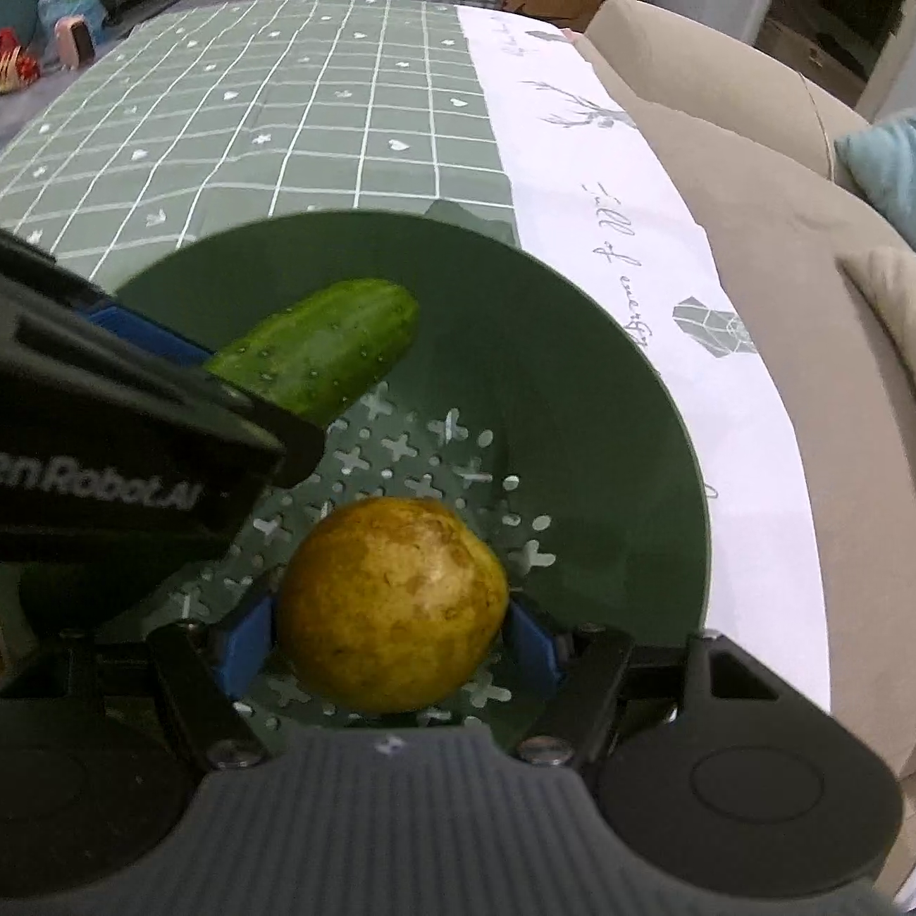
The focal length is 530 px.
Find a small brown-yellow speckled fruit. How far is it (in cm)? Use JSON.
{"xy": [393, 599], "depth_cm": 11.2}
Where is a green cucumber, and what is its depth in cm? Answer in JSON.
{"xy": [323, 351], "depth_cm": 13.9}
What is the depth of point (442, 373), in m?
0.197
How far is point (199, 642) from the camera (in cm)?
9.3
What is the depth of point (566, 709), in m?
0.068
